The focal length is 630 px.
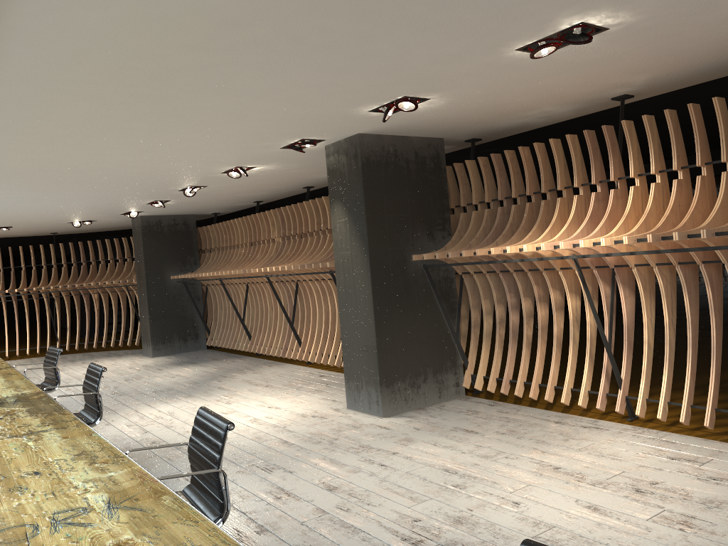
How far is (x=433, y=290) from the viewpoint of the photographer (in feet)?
21.6

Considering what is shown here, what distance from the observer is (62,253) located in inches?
563

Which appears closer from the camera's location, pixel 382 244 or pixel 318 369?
pixel 382 244

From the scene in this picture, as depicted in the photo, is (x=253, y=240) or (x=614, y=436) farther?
(x=253, y=240)

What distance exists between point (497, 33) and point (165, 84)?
209cm

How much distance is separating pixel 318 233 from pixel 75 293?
24.9 feet

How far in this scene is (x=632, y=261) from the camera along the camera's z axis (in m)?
5.14

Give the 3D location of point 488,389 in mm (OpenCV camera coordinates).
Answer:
(1270, 1301, 6456)

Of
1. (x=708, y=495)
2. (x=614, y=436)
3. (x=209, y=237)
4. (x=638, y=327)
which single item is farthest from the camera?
(x=209, y=237)

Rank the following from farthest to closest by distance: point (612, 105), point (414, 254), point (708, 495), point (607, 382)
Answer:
point (414, 254) > point (612, 105) > point (607, 382) > point (708, 495)

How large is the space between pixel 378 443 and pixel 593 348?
2.12 m

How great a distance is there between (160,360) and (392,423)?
7208 mm

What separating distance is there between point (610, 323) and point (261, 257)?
6634 millimetres

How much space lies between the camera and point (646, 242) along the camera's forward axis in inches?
183

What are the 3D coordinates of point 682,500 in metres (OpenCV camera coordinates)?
(1.85, 1.38, 3.65)

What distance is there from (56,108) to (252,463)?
9.92ft

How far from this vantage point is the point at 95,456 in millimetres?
2891

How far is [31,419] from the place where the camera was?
3809 millimetres

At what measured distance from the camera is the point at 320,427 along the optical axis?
5.96m

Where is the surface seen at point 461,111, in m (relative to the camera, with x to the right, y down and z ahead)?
(0.86, -1.33, 5.57)

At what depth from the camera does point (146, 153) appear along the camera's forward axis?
245 inches

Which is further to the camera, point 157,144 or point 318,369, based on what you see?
point 318,369

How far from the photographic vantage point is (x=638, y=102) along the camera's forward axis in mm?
6374
